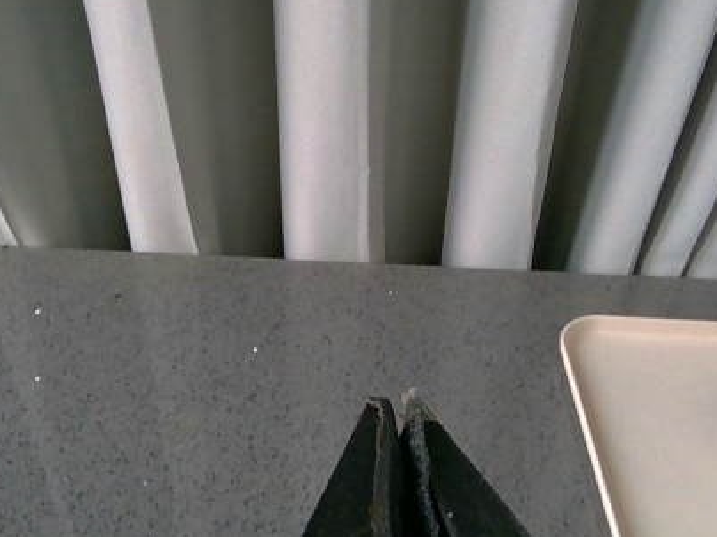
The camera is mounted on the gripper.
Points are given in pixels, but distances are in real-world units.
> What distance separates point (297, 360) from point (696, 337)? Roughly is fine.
28 centimeters.
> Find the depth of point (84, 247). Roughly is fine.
61 centimeters.
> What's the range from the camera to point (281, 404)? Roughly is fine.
44 centimeters.
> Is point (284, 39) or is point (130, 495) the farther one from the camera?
Point (284, 39).
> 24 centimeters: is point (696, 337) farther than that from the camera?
Yes.
